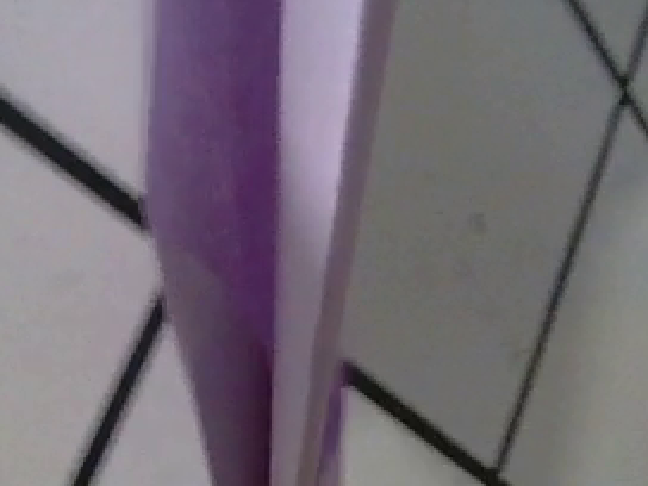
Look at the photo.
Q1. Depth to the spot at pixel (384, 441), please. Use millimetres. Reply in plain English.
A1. As far as I can tell, the spot at pixel (384, 441) is 170 millimeters from the camera.

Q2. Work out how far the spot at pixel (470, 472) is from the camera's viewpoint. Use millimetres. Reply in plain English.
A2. The camera is separated from the spot at pixel (470, 472) by 193 millimeters.

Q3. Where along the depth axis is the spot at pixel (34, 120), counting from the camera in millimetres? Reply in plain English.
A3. The range from the camera to the spot at pixel (34, 120) is 113 millimeters.

